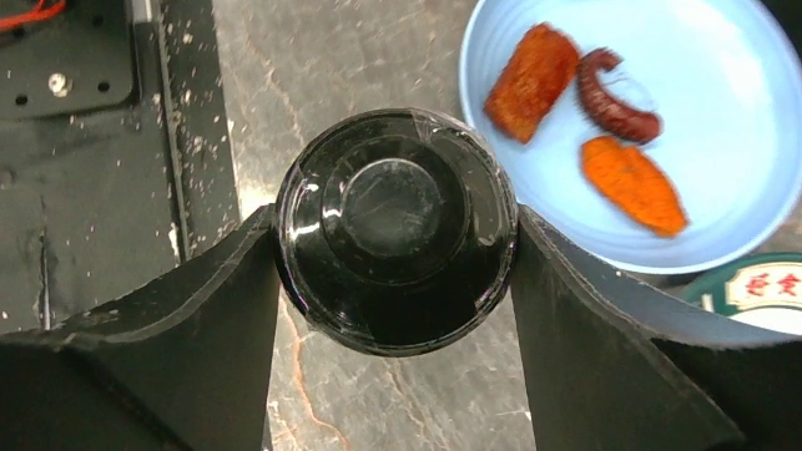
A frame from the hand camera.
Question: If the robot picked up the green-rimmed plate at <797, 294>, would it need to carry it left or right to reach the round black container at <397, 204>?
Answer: left

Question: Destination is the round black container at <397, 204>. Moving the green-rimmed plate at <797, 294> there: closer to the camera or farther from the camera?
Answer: closer

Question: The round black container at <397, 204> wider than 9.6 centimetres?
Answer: no

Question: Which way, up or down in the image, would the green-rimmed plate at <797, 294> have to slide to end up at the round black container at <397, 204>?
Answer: up

